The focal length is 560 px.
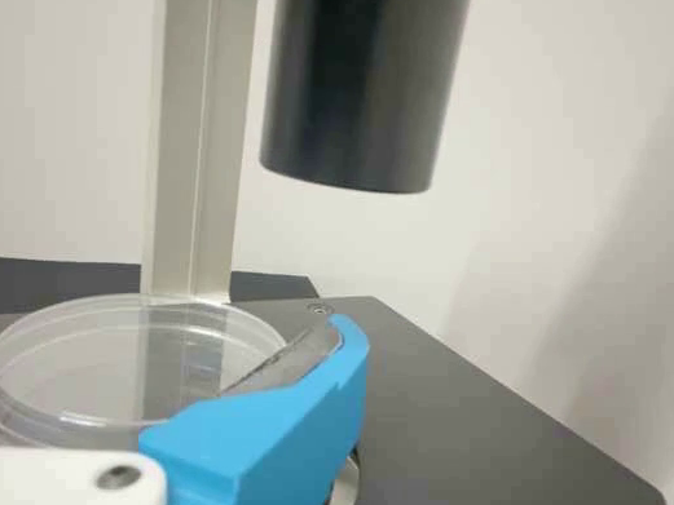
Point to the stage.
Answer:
(467, 442)

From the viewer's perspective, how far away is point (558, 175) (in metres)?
0.413

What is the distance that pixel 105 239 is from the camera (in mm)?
630

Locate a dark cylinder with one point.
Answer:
[364,67]

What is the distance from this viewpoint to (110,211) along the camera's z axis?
620mm

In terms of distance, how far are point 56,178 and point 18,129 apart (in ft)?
0.190

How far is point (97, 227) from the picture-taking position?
626 millimetres

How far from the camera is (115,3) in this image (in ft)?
1.775

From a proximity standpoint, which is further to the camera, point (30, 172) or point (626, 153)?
point (30, 172)

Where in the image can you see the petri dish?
[106, 370]

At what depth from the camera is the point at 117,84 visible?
0.569 meters

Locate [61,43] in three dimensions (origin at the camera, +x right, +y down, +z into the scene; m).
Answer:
(-0.266, -0.202, 0.551)

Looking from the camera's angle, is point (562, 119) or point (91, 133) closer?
point (562, 119)

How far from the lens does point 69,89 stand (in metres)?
0.567

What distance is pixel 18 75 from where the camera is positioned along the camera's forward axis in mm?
559

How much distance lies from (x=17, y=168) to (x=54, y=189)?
40mm

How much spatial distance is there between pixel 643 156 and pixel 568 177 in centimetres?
4.9

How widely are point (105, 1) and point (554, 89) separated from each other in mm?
412

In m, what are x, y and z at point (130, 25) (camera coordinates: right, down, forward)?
(-0.198, -0.218, 0.548)
